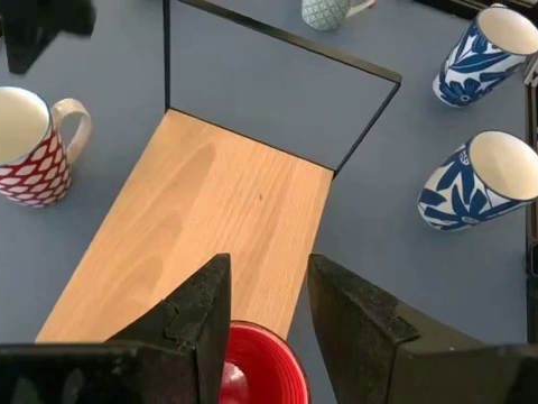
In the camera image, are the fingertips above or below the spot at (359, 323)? The fingertips appear above the spot at (359, 323) in the camera image.
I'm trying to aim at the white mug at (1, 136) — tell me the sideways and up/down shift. Shift 21.1 cm to the left and 0.6 cm up.
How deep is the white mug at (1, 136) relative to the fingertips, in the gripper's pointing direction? Approx. 20.9 cm.
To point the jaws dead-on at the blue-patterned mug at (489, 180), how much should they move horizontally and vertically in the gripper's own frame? The sideways and vertical offset from the gripper's axis to the blue-patterned mug at (489, 180) is 24.2 cm to the right and 4.4 cm down.
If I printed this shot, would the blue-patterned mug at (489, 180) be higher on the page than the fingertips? Yes.
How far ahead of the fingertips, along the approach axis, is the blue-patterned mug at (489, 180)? 25.3 cm forward.
